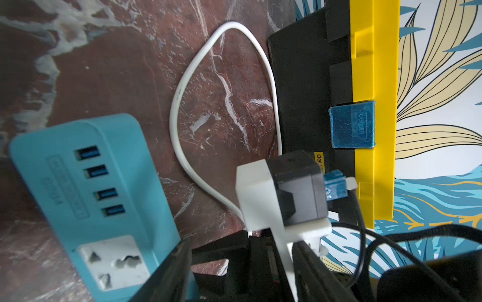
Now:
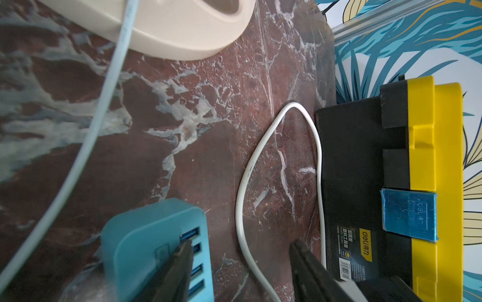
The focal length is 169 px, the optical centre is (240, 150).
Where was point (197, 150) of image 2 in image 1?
[92, 57]
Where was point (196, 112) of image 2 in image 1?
[79, 8]
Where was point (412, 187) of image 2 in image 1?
[354, 99]
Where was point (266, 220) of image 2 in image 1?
[211, 146]
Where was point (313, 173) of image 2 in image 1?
[270, 106]
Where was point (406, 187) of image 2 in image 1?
[350, 101]
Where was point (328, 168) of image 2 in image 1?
[284, 98]
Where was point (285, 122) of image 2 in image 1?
[225, 45]
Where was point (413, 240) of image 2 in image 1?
[356, 150]
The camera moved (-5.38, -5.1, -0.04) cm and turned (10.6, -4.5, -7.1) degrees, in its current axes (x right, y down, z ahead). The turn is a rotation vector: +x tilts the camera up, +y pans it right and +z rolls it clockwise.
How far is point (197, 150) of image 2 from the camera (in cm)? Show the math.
In image 1: (92, 57)
Lens distortion: small, but non-square pixels can throw off triangulation
Depth by eye: about 14.0 cm
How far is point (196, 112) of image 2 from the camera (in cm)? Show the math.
In image 1: (79, 8)
Lens distortion: small, but non-square pixels can throw off triangulation
Depth by eye: about 14.0 cm
